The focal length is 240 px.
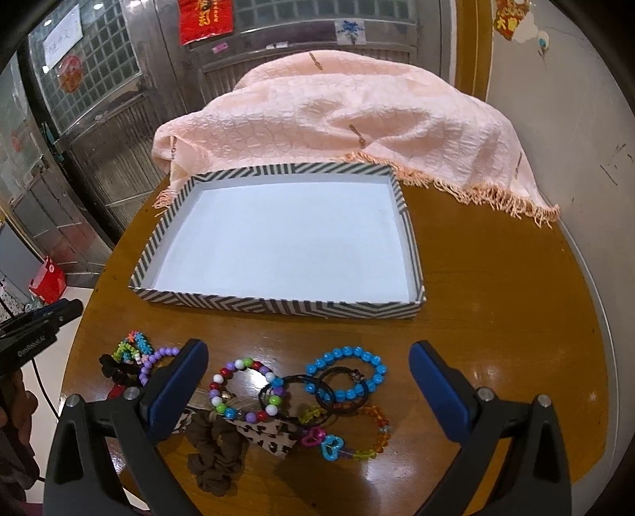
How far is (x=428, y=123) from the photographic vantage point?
287 mm

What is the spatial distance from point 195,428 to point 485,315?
12.08 inches

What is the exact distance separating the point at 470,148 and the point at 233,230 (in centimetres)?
37.9

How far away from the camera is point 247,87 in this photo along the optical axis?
0.430 m

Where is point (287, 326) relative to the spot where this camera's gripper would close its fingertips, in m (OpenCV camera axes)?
(-0.020, 0.018, 0.104)

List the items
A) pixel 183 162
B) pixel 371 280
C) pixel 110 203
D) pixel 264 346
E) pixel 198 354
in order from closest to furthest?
1. pixel 198 354
2. pixel 264 346
3. pixel 371 280
4. pixel 183 162
5. pixel 110 203

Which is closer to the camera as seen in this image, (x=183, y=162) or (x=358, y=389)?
(x=358, y=389)

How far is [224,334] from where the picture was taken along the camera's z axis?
235 millimetres

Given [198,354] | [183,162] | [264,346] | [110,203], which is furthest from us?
[110,203]

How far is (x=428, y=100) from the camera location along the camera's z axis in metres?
0.285

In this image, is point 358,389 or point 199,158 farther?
point 199,158

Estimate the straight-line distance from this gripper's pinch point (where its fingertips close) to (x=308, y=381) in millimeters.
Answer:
86

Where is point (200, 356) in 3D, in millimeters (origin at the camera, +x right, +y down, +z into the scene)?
(-47, 38, 96)

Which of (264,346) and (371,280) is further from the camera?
(371,280)

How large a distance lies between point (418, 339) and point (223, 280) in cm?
22.1

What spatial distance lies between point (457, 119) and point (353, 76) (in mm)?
244

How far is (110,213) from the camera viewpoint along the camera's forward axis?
0.986m

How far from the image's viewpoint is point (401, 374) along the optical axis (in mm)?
192

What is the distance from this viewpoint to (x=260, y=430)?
163mm

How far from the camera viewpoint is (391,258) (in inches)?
10.41

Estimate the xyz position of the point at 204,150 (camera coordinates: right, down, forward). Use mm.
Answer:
(-206, -244, 418)

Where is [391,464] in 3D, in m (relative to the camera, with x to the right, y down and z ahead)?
(0.070, 0.161, 0.145)

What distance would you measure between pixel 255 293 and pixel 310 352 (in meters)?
0.088

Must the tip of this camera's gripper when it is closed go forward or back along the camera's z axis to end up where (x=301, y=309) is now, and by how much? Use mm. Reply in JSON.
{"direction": "forward", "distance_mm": 89}

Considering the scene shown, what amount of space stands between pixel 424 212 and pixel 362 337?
202 mm

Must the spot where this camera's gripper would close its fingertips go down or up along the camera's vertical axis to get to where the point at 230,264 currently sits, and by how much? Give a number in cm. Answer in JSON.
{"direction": "up", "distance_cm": 4.4}

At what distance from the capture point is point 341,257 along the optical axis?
0.272 meters
